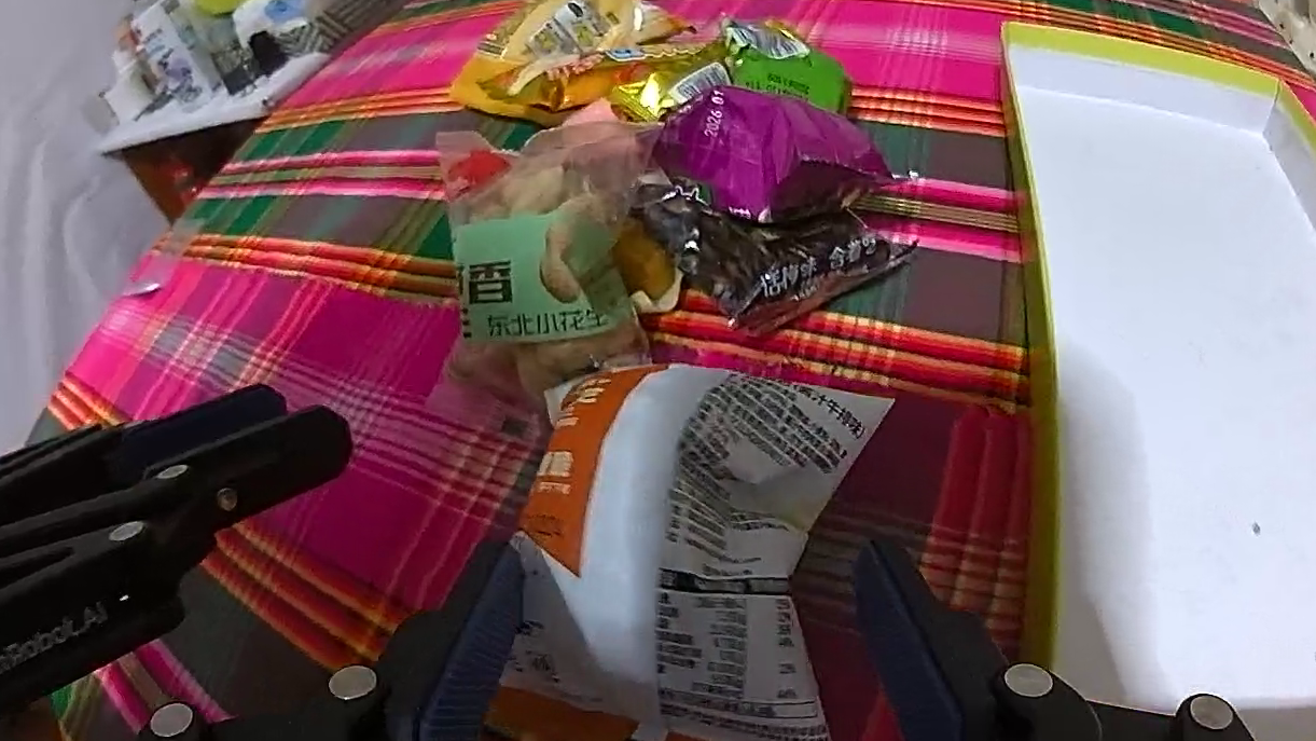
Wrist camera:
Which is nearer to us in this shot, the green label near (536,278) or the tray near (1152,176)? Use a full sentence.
For the green label near (536,278) versus the tray near (1152,176), closer to the camera is the green label.
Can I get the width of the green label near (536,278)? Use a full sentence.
The real-world width of the green label near (536,278) is close to 4.3 cm.
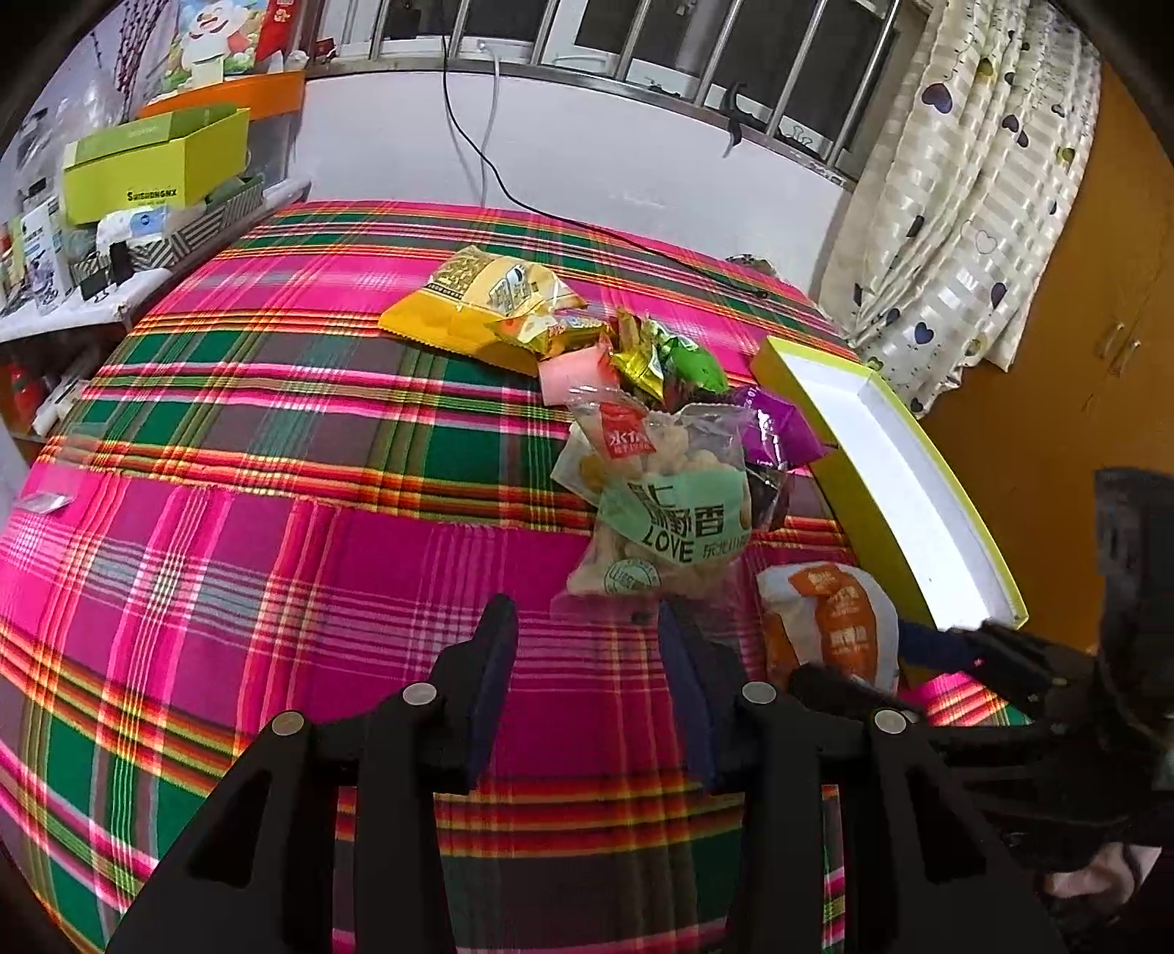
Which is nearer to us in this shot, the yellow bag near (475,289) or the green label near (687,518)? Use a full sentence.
For the yellow bag near (475,289) versus the green label near (687,518), closer to the camera is the green label.
